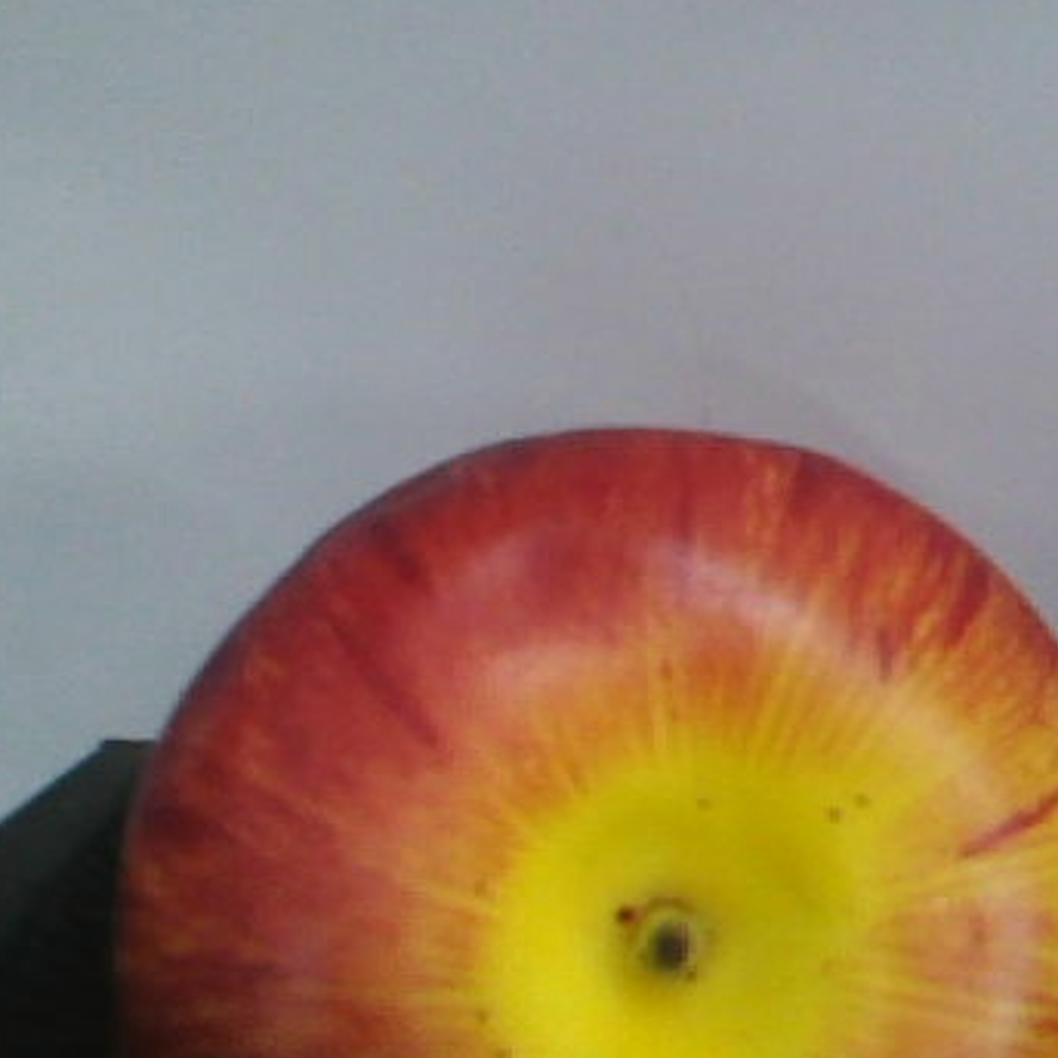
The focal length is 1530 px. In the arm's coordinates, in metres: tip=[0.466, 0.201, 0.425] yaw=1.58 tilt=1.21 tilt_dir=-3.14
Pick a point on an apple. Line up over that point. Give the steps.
Apple: pixel (649, 834)
Spot straight below the gripper: (635, 852)
Offset right in the picture ≈ -0.001 m
Offset up in the picture ≈ -0.016 m
Picture right, in the arm's axes = (cos(yaw), sin(yaw)) = (cos(1.58), sin(1.58)) = (-0.009, 1.000)
Picture up, in the arm's axes = (-sin(yaw), cos(yaw)) = (-1.000, -0.009)
Move = offset right × picture right + offset up × picture up = -0.001 × (-0.009, 1.000) + (-0.016) × (-1.000, -0.009) = (0.016, -0.001) m
New position = tip + move = (0.466, 0.201) + (0.016, -0.001) = (0.482, 0.200) m
Distance to move = √(0.016² + (-0.001)²) = 0.016 m
Lined up before moving (within 0.02 m)? 0.016 < 0.02, so yes
